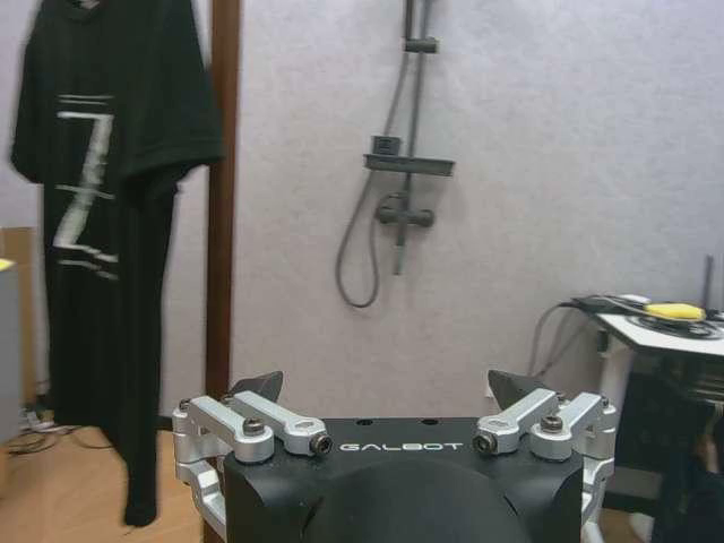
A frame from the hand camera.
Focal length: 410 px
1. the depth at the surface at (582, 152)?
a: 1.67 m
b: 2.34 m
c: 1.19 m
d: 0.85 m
c
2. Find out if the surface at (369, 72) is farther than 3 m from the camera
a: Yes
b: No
b
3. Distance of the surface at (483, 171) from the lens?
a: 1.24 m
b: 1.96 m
a
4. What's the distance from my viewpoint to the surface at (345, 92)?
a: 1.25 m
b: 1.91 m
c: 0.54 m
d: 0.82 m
a
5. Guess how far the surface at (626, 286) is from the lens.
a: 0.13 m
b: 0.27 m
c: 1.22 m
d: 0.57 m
c
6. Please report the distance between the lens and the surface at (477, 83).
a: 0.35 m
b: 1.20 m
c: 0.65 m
b
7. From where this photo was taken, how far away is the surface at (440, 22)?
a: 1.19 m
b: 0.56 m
a
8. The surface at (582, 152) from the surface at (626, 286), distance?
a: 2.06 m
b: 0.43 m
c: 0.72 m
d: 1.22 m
b
